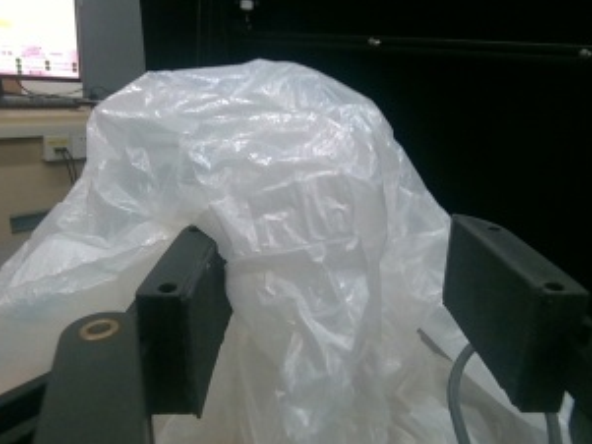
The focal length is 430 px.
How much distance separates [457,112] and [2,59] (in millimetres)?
1579

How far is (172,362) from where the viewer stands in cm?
8.0

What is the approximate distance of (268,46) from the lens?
142.9cm

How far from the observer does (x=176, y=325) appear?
0.078m

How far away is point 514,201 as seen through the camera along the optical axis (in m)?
1.031

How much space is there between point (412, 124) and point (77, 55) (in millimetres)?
1382

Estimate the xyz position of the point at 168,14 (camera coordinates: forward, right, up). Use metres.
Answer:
(1.328, -0.399, 0.647)

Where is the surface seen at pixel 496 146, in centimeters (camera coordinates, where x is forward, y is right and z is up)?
(103.8, 48.9, 18.4)

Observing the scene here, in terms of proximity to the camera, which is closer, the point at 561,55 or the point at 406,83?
the point at 561,55

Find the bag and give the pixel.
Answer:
[272, 185]

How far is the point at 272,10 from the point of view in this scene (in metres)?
1.414

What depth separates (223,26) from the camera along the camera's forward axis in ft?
4.697

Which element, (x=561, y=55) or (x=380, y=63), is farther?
(x=380, y=63)

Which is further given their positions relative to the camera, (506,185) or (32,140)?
(32,140)

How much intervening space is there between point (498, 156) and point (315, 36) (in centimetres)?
65.9

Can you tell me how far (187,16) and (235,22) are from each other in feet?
0.536

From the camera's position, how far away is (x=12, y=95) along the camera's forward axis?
1.660 metres

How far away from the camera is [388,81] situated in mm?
1190
